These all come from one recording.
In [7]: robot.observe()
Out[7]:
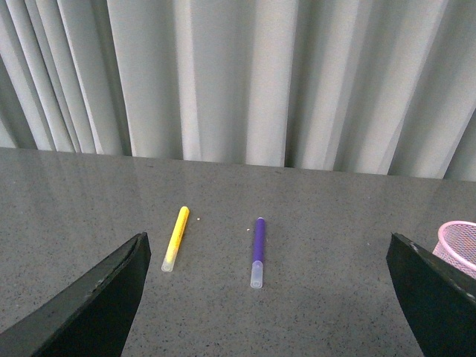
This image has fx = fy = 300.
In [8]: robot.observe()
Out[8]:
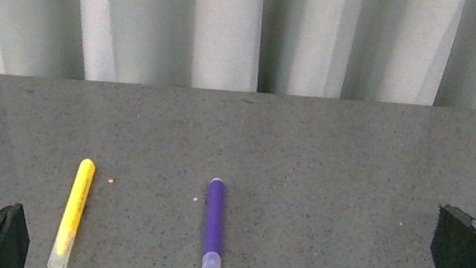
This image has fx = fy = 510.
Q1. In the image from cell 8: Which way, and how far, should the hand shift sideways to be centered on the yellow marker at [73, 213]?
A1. 3.9 inches to the left or so.

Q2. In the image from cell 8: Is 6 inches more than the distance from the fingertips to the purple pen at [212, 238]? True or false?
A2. false

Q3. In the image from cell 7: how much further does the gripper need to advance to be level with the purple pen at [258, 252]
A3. 9.7 inches.

